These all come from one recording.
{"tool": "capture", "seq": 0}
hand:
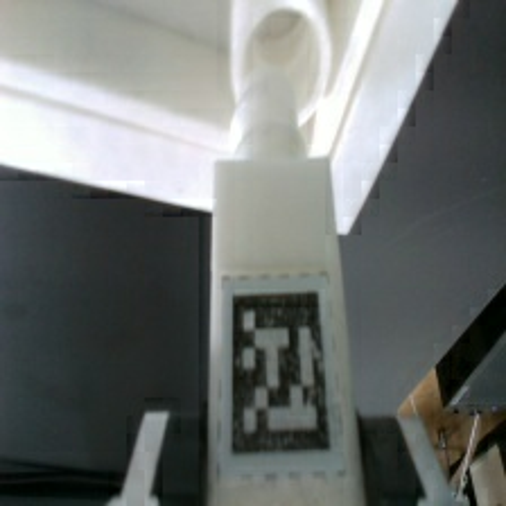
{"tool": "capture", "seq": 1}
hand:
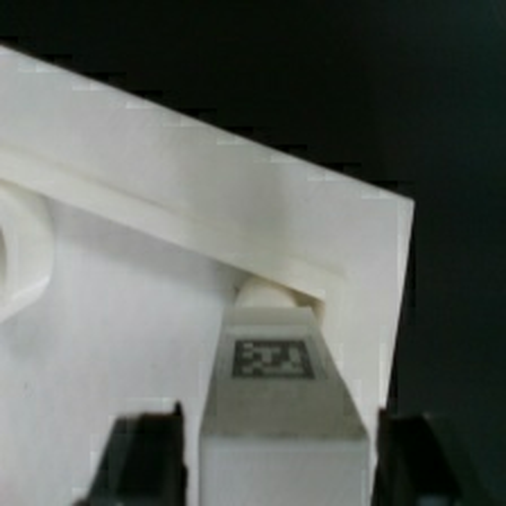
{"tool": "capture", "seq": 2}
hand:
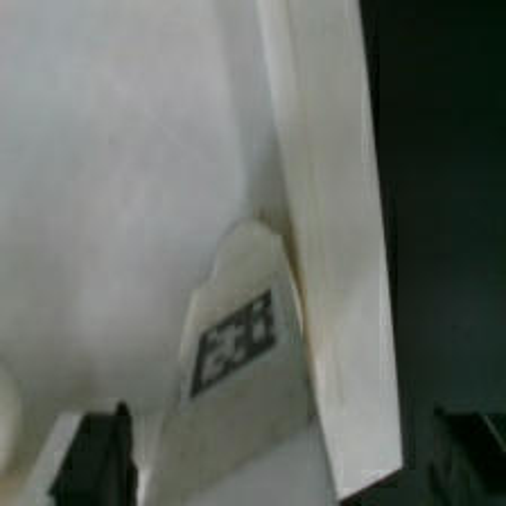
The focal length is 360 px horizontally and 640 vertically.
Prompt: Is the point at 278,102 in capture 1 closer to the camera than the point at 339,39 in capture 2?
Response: No

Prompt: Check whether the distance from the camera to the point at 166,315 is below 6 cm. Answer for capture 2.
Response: No

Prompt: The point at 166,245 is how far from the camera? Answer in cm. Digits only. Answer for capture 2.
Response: 14.1

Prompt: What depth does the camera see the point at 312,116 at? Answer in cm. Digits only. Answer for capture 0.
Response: 13.7

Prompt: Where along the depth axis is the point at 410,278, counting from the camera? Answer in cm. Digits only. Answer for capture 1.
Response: 15.8

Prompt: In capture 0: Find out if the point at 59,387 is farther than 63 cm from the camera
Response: No

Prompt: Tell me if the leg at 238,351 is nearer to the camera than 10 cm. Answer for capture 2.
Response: Yes

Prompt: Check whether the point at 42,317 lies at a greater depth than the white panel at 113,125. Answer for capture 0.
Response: Yes

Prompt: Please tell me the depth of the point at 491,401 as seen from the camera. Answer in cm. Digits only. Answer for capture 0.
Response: 105.6

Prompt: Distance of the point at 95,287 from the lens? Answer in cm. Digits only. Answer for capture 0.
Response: 22.7

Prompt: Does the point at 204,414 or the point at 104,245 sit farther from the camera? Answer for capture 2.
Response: point at 104,245

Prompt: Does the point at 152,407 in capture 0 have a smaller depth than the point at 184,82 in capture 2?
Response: No

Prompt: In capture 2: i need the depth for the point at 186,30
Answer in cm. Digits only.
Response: 13.0

